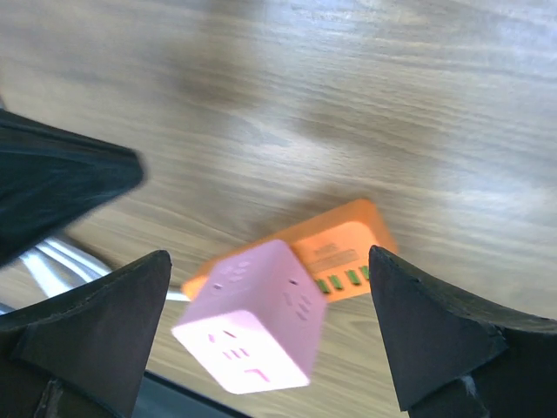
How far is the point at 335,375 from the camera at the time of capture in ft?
0.989

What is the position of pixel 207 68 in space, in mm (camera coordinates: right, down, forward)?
(-45, -89, 213)

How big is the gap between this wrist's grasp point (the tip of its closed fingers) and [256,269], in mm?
45

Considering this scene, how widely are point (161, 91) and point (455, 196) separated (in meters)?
0.198

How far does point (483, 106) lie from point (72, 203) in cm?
20.5

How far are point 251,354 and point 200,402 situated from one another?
0.271 meters

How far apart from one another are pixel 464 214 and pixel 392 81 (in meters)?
0.088

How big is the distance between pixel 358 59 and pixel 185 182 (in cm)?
14.8

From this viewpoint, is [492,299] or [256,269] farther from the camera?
[492,299]

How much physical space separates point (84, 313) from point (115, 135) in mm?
210

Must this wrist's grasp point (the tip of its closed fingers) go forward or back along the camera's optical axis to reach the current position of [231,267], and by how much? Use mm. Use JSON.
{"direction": "forward", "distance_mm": 60}

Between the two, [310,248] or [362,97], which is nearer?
[362,97]

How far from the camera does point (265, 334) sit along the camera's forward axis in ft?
0.556

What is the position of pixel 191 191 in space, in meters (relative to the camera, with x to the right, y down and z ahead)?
(-0.067, -0.015, 0.261)

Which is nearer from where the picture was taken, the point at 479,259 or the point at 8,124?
the point at 8,124

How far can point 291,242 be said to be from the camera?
0.216 metres

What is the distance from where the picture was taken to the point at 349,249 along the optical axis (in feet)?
0.663

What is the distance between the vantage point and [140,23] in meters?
0.213

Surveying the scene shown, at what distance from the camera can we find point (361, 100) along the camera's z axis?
19.1cm

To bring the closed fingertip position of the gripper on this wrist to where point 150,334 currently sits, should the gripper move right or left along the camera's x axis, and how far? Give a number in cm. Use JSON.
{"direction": "left", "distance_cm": 4.3}

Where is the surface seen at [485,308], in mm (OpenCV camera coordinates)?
(49, 23, 81)

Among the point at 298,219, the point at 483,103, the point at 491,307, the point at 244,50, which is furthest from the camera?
the point at 298,219

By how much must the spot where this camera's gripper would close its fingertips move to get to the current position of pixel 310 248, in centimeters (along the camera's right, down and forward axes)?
(2.4, 0.3, 6.2)

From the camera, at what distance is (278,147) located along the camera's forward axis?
0.725 ft

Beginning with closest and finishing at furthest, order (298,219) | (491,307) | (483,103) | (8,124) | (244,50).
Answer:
(491,307), (8,124), (483,103), (244,50), (298,219)

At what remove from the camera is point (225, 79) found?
0.696ft

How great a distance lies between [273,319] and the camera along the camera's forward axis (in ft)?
0.569
